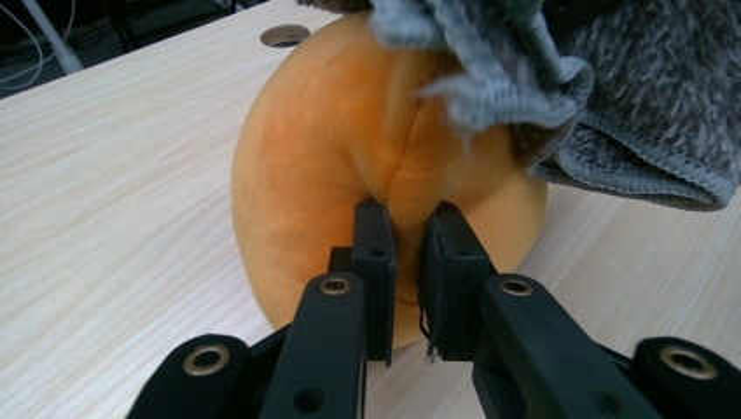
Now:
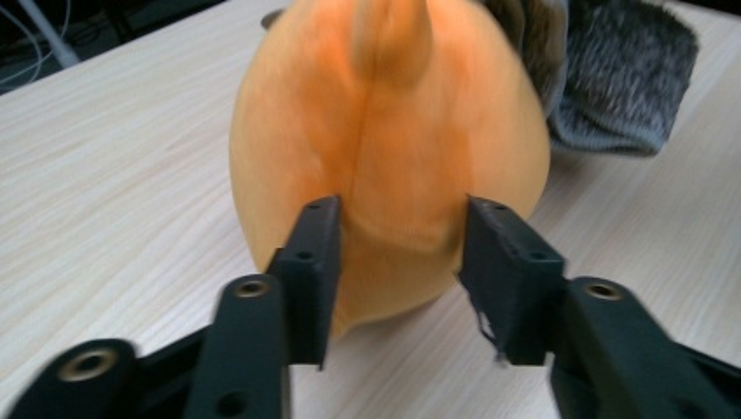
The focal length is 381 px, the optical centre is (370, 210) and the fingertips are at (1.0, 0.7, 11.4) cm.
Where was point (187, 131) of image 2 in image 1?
[183, 142]
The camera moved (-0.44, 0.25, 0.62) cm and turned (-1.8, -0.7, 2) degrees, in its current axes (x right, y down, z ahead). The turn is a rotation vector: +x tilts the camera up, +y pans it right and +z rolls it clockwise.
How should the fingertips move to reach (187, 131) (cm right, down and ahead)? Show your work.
Match in image 1: (183, 142)
Lens distortion: small
With the camera's turn undone = (183, 142) rotated by (1.8, 0.7, -2) degrees = (185, 137)
Disparity in y = 137 - 131 = 6 px, too small to triangulate
Estimated depth ≈ 26.9 cm
Right of the camera = (x - centre x) · depth / focal length = (187 - 370) · 26.9 / 381 = -12.9 cm
Down from the camera = (y - centre y) · depth / focal length = (131 - 210) · 26.9 / 381 = -5.6 cm
Offset = (right, down, depth) - fingertips = (-12.9, -5.6, 26.9) - (1.0, 0.7, 11.4) = (-13.9, -6.3, 15.5) cm
Between the fingers? no
